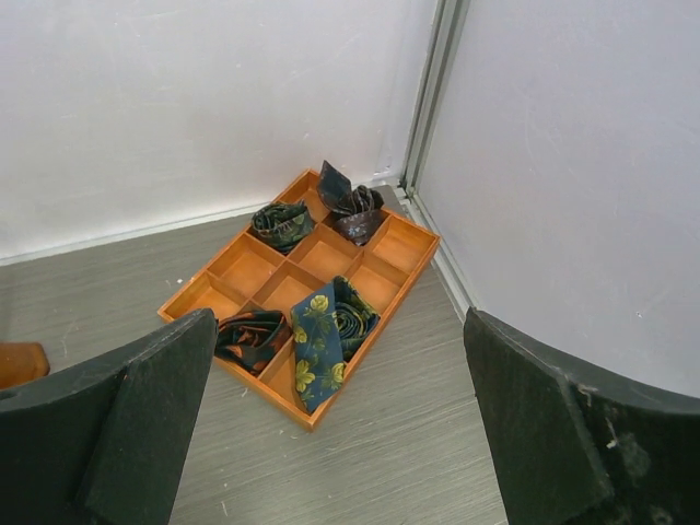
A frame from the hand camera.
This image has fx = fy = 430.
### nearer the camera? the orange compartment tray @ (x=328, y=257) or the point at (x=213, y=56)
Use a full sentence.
Out of the orange compartment tray @ (x=328, y=257) and the point at (x=213, y=56), closest to the camera is the point at (x=213, y=56).

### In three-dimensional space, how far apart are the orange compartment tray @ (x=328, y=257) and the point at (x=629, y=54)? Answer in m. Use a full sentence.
Measured in 3D, the distance from the orange compartment tray @ (x=328, y=257) to the point at (x=629, y=54) is 0.453 m.

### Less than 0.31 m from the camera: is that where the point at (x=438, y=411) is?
No.

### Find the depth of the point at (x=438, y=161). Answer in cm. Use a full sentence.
The z-distance from the camera to the point at (x=438, y=161) is 72.5 cm.

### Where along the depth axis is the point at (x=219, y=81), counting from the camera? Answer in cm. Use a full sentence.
The estimated depth of the point at (x=219, y=81) from the camera is 56.8 cm.

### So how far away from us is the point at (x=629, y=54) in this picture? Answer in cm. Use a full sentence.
The point at (x=629, y=54) has a depth from the camera of 36.4 cm.

